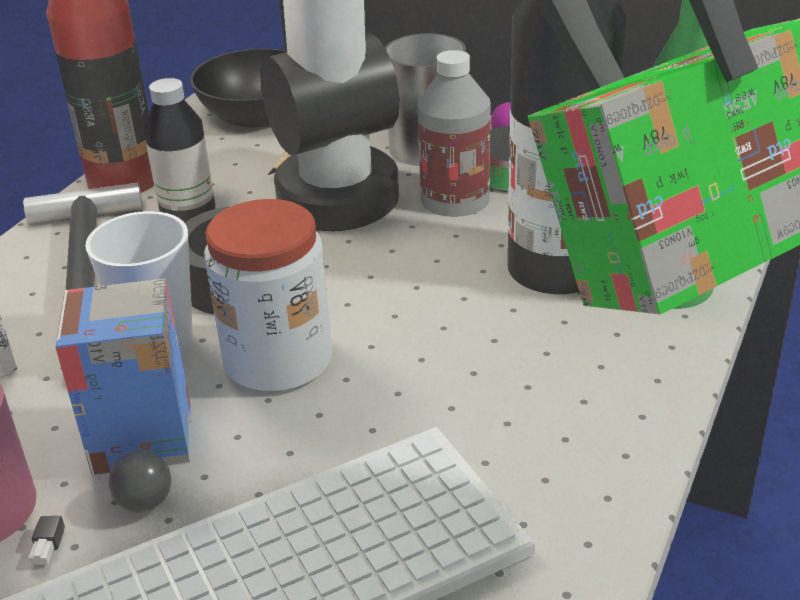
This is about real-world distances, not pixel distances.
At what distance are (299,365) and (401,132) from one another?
14.62 inches

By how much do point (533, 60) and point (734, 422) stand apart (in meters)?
0.858

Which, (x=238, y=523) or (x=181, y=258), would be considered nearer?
(x=238, y=523)

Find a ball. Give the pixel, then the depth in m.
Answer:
[139, 481], 0.752 m

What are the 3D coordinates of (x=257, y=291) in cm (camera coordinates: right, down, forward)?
(-10.4, -0.6, 81.3)

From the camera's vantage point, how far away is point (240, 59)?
4.256ft

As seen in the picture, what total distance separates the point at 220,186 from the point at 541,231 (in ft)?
1.223

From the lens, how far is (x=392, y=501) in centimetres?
75.7

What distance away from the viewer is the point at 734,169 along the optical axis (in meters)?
0.551

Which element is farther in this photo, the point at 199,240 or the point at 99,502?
the point at 199,240

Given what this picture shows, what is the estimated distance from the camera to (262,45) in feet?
10.255

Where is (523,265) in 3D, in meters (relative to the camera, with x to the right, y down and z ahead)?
(0.107, -0.030, 0.967)

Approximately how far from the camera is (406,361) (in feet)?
2.955

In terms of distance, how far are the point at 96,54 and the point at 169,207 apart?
15.7cm

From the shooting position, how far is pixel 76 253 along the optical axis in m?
1.004

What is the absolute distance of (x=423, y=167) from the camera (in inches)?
41.97

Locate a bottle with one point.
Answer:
[177,153]

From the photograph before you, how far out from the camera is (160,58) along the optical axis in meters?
3.081

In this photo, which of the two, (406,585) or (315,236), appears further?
(315,236)
